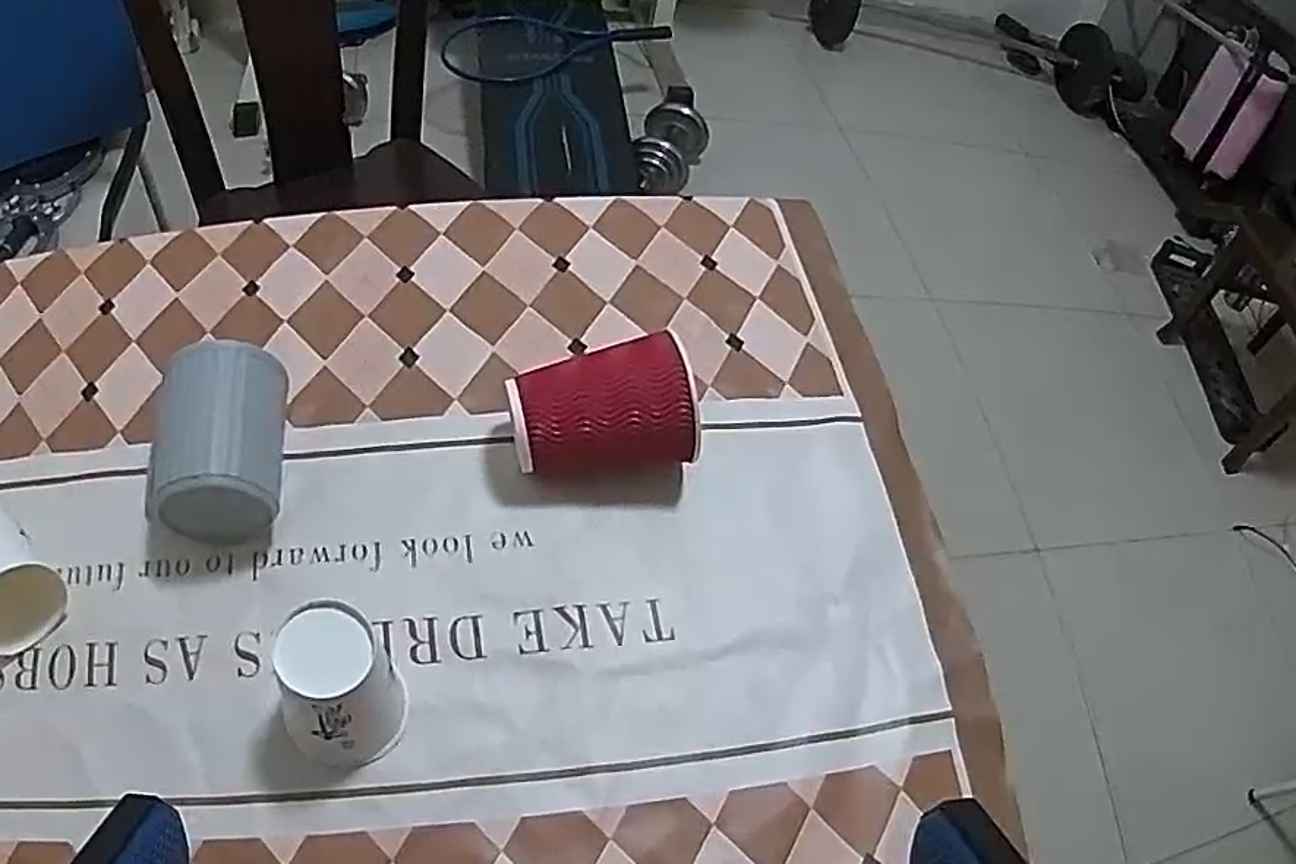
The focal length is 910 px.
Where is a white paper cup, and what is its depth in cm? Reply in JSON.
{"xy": [339, 686], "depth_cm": 43.6}
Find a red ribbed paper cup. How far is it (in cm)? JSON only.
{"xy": [602, 426], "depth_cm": 55.4}
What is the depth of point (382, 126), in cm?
181.4
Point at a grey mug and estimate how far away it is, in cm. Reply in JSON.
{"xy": [218, 459], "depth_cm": 50.4}
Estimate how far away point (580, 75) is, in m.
1.748
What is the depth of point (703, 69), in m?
2.102
